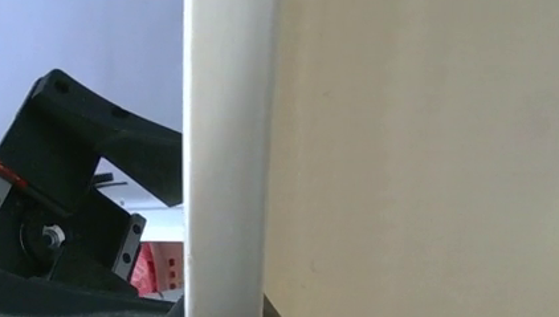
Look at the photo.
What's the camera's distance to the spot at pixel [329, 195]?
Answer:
202 millimeters
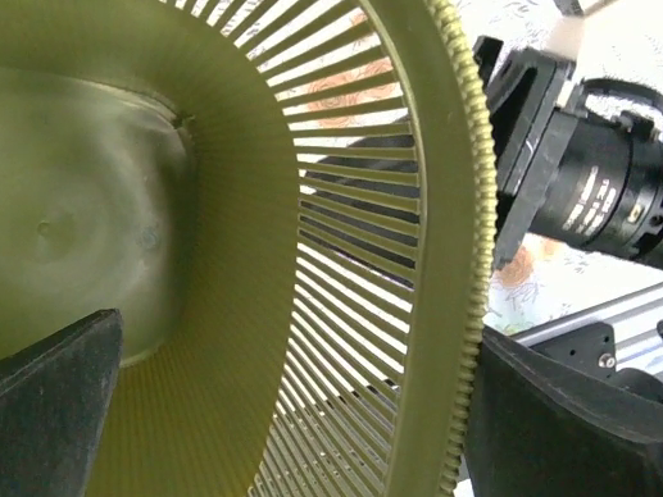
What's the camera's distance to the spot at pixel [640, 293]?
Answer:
553 millimeters
